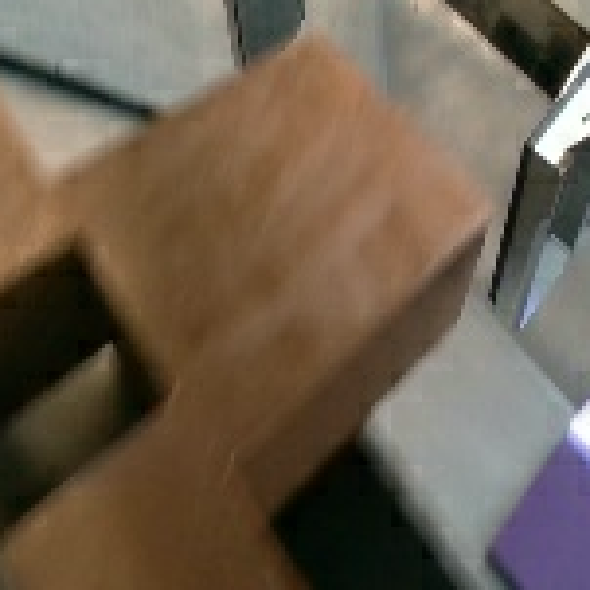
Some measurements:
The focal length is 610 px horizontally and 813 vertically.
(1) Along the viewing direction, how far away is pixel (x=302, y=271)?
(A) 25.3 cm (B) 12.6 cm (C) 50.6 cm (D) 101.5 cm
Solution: (B) 12.6 cm
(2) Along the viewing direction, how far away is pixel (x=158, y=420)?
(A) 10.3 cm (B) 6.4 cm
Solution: (A) 10.3 cm
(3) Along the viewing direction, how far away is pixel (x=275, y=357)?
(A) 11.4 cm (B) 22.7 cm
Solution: (A) 11.4 cm
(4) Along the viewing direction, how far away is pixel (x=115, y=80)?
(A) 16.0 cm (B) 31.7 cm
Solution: (B) 31.7 cm
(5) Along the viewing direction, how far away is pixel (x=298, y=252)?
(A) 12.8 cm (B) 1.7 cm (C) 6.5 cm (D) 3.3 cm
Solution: (A) 12.8 cm
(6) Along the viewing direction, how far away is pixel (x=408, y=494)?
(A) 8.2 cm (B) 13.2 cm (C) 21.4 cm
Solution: (B) 13.2 cm
